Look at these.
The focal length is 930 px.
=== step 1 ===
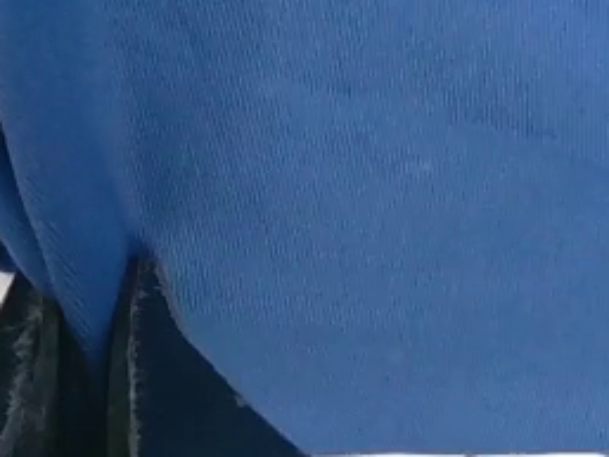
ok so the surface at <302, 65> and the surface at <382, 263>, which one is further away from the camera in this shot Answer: the surface at <382, 263>
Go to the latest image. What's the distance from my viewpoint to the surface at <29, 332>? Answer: 10.6 cm
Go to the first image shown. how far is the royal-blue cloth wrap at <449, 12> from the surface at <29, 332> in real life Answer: 8.2 cm
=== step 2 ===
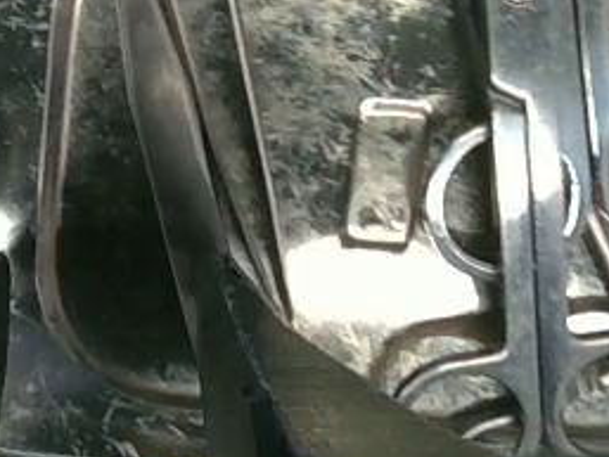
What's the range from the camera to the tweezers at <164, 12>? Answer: 14.2 cm
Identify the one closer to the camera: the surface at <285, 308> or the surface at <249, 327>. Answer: the surface at <249, 327>
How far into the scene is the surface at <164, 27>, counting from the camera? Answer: 14.3 cm
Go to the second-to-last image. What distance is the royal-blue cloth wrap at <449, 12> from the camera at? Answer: 14.7 cm
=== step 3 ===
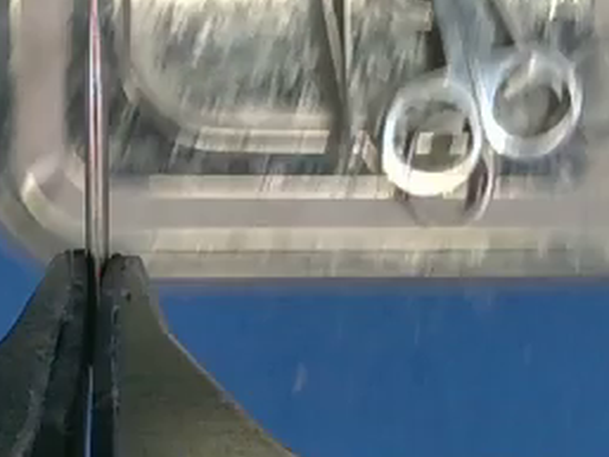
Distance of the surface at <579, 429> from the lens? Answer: 28.6 cm
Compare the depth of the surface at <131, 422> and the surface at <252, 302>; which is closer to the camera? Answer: the surface at <131, 422>
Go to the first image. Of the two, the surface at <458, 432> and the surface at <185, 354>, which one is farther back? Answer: the surface at <458, 432>
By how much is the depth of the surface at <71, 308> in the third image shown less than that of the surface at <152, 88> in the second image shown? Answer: 3.1 cm
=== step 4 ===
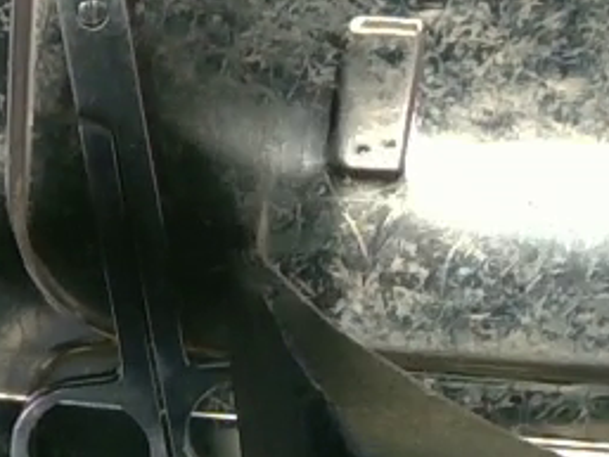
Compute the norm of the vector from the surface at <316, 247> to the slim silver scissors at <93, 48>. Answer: 4.8 cm
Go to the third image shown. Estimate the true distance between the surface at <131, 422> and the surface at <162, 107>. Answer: 16.0 cm
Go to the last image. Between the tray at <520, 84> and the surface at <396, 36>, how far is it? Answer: 2.0 cm
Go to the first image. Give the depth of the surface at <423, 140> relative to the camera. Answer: 15.8 cm
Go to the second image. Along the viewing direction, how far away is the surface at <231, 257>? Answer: 15.6 cm
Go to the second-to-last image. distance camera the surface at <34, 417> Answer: 8.4 cm
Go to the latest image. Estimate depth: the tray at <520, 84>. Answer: 14.6 cm
